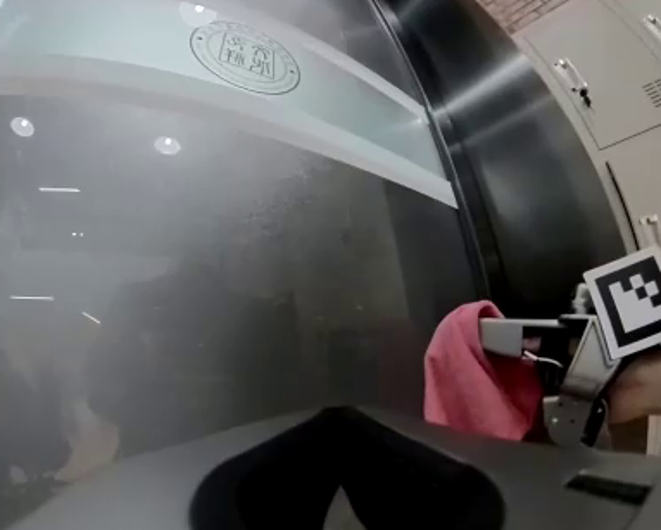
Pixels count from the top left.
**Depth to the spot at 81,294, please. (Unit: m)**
Approx. 0.11 metres

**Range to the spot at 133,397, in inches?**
Approx. 4 inches

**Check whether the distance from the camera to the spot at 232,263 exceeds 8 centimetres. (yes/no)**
Yes

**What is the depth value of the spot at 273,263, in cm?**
Approx. 18 centimetres

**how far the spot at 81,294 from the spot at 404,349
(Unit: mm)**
Approx. 258 millimetres

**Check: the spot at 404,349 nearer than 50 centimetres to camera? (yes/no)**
Yes

